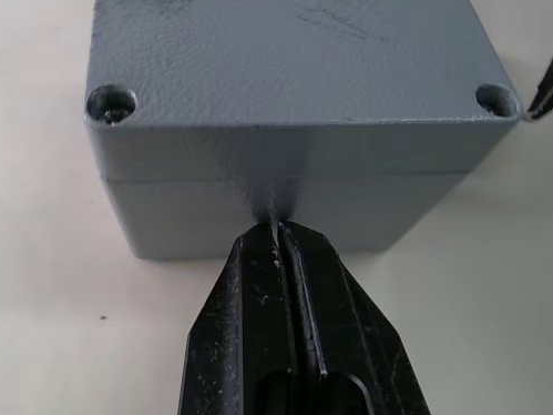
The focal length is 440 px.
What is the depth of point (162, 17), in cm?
8.0
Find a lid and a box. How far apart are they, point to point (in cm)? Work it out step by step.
Lid: at (288, 38), depth ~ 7.9 cm
Box: at (299, 210), depth ~ 9.1 cm
Offset across the image ~ 3.2 cm
Depth offset = 9.1 - 7.9 = 1.2 cm
Total distance = sqrt(offset across the image**2 + depth offset**2) = sqrt(3.2**2 + 1.2**2) = 3.4 cm
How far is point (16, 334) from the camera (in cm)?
10.8
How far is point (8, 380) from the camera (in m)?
0.103
